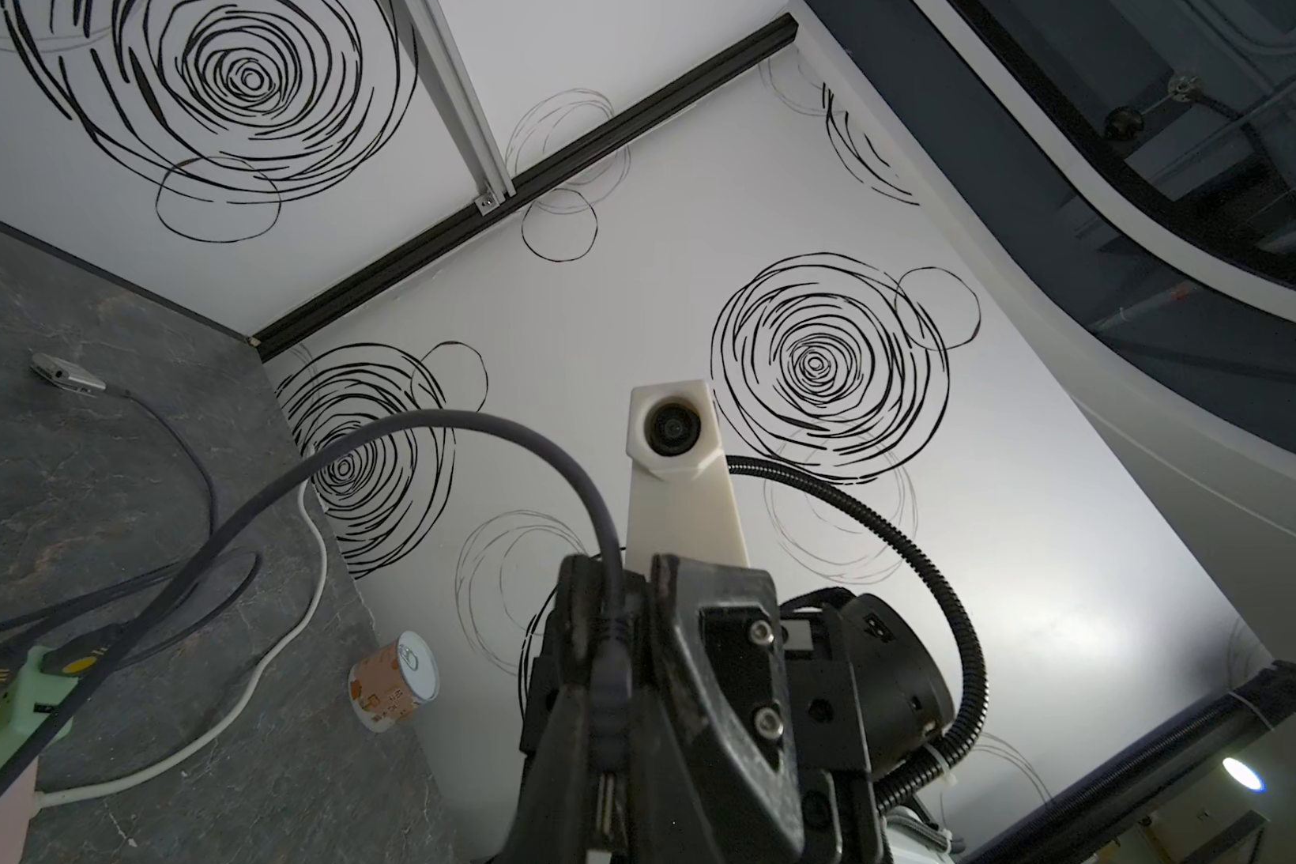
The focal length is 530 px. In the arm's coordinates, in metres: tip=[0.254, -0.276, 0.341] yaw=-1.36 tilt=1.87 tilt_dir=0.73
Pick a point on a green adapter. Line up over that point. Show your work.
Green adapter: pixel (32, 696)
Spot straight below the gripper: (609, 704)
Offset right in the picture: about -0.091 m
Offset up in the picture: about 0.151 m
Picture right, in the arm's axes = (cos(yaw), sin(yaw)) = (cos(-1.36), sin(-1.36)) = (0.209, -0.978)
Picture up, in the arm's axes = (-sin(yaw), cos(yaw)) = (0.978, 0.209)
Move = offset right * picture right + offset up * picture up = -0.091 * (0.209, -0.978) + 0.151 * (0.978, 0.209) = (0.129, 0.121) m
New position = tip + move = (0.254, -0.276) + (0.129, 0.121) = (0.383, -0.155) m
Length of the move = sqrt(0.129^2 + 0.121^2) = 0.177 m
Lined up already (within 0.02 m)? 0.177 >= 0.02, so no
